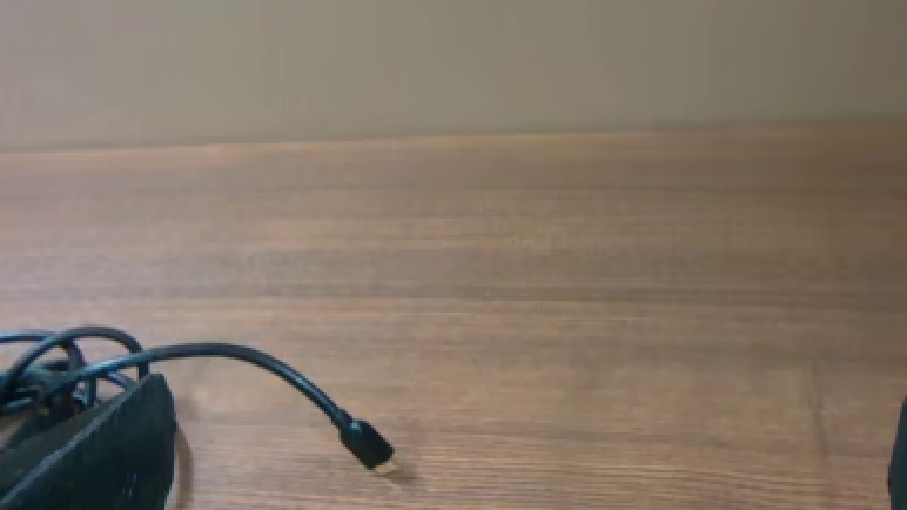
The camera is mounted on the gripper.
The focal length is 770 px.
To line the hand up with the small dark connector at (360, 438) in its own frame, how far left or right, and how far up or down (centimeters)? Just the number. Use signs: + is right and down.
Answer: (-7.9, 17.2)
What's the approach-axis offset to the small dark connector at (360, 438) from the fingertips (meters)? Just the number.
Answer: 0.169
